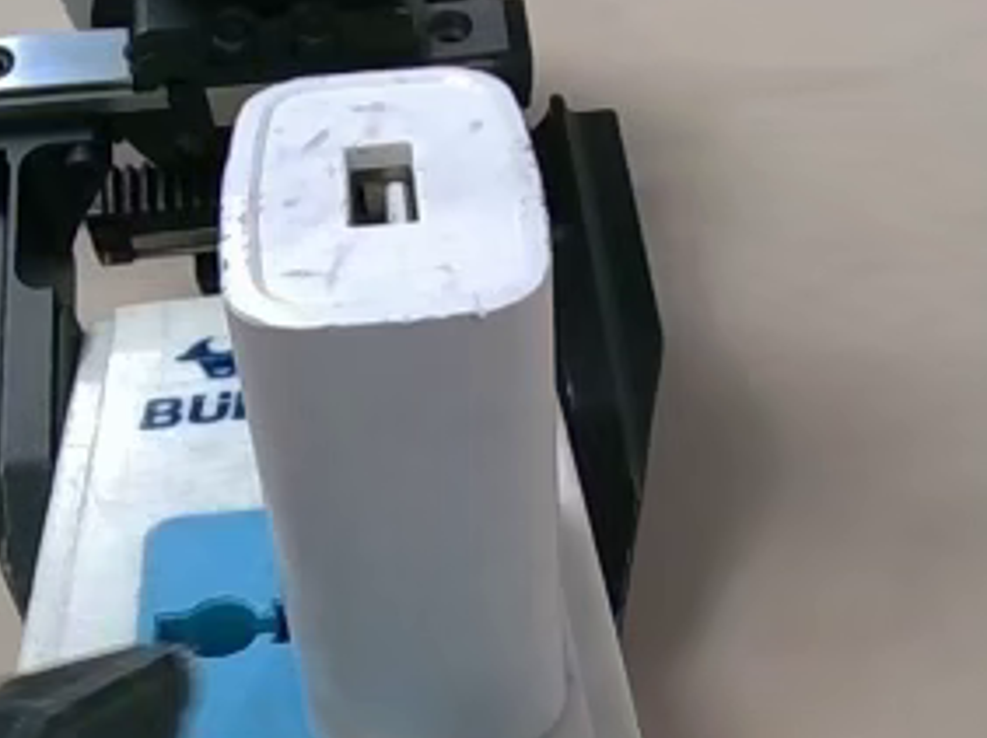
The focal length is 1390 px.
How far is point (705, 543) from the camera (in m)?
0.185
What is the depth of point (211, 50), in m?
0.177
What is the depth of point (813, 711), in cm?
16.4
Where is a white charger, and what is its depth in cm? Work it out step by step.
Location: (390, 299)
Opposite edges: (254, 427), (558, 410)
Apparent size = sqrt((558 - 254)^2 + (427 - 410)^2) = 304 px
Actual size: about 2.3 cm
Depth = focal length * actual size / apparent size = 1390 * 2.3 / 304 = 10.5 cm
